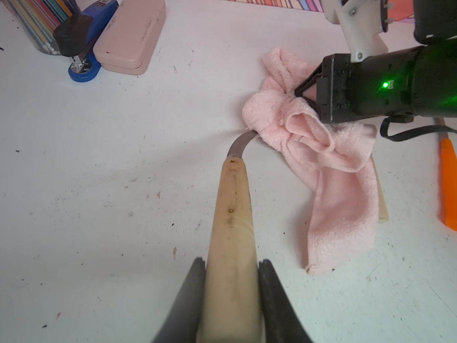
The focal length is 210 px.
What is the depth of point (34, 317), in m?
0.185
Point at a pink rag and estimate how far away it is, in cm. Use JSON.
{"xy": [325, 152], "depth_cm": 25.1}
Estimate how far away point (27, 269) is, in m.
0.200
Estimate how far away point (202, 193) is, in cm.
25.5
